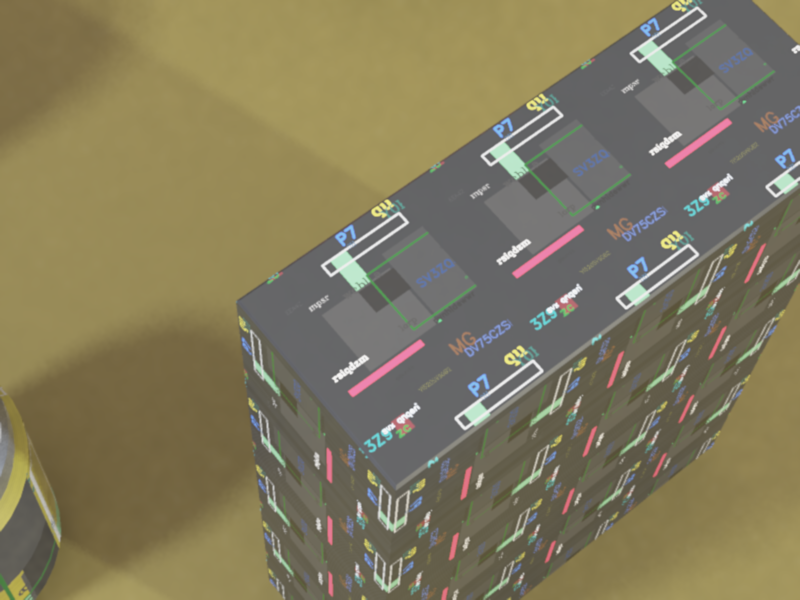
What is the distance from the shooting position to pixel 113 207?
2.251 ft

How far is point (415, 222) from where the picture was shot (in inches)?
16.79

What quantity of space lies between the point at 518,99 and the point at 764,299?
22.9 centimetres

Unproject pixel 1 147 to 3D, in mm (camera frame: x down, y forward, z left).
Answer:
(-62, 697, 162)

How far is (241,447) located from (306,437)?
0.682 feet

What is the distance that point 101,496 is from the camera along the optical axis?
63.2 cm

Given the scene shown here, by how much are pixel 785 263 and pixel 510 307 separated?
0.113 metres

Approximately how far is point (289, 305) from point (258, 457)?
0.102 meters

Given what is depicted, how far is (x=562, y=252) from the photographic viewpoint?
424mm

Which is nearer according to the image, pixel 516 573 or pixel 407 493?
pixel 407 493

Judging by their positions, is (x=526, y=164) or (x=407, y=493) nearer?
(x=407, y=493)

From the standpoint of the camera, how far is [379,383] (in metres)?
0.407

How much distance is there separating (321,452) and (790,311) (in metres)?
0.299

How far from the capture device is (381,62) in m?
0.721

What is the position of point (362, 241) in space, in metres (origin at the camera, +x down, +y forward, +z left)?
(-0.014, 0.424, 0.009)

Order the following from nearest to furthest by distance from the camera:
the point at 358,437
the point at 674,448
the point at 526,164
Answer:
the point at 358,437
the point at 526,164
the point at 674,448

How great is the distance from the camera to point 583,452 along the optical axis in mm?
502

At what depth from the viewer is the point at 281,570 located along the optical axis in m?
0.586

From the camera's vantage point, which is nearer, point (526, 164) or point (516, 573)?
point (526, 164)

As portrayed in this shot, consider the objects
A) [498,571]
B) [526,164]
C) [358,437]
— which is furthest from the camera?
[498,571]

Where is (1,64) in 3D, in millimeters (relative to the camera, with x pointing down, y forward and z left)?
(-98, 714, 166)

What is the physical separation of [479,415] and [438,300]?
0.031m

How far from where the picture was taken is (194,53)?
0.720m
